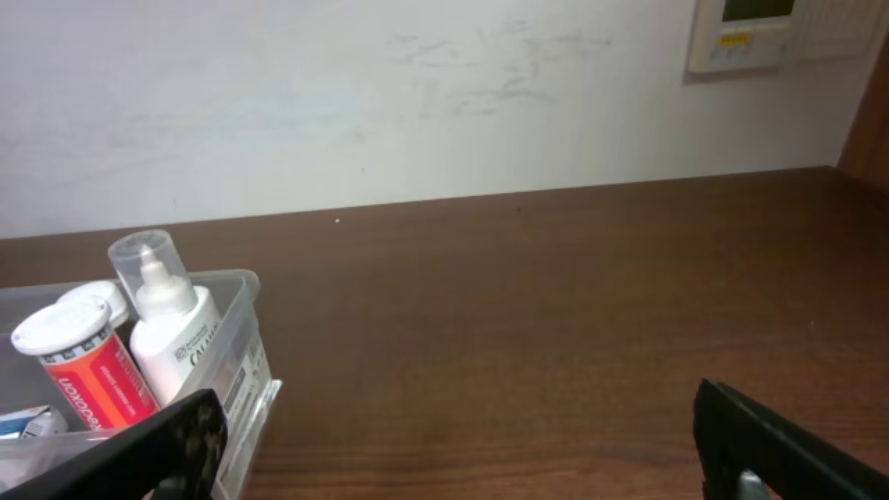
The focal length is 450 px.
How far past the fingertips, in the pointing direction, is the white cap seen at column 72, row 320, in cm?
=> 9 cm.
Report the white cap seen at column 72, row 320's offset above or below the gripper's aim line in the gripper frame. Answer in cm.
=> 4 cm down.
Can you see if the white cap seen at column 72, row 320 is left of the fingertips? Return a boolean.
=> True
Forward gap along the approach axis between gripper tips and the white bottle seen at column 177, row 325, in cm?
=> 13 cm.
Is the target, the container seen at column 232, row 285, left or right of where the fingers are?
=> Left.
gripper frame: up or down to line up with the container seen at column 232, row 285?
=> Down.
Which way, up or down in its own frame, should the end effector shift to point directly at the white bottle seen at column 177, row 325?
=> Down.
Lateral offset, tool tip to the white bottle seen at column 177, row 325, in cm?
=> 15 cm left.
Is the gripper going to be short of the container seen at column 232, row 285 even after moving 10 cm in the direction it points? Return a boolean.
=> True
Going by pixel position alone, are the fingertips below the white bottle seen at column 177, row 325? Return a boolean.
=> True.
